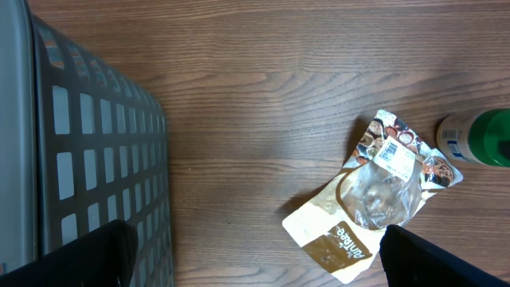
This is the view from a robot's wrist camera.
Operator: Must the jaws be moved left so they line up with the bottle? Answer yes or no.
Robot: No
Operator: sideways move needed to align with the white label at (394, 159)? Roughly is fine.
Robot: Right: 17 centimetres
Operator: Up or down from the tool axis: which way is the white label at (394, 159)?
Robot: Down
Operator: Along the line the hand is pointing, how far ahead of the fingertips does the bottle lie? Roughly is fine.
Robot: 20 centimetres
